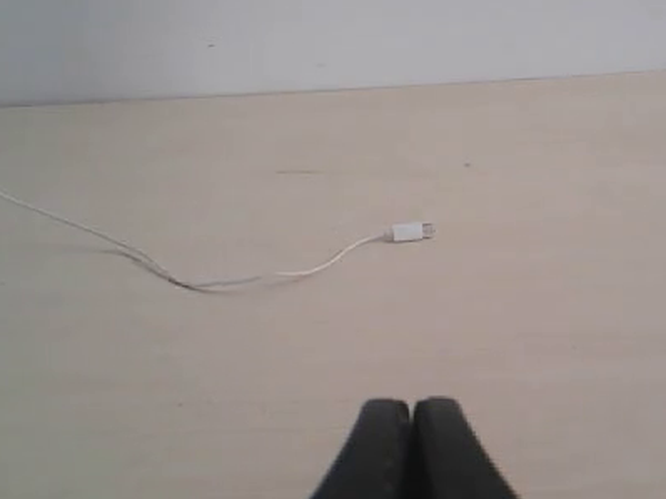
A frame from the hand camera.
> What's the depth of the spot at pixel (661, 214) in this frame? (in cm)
About 50.1 centimetres.
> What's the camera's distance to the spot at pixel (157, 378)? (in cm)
The depth is 41.2 centimetres.
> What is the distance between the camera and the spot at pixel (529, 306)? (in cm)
It's 43.5 centimetres away.
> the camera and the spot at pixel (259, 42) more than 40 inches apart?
no
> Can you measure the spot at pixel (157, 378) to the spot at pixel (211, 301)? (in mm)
Around 63 millimetres.
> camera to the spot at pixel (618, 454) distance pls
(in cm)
I'd say 34.5 centimetres.
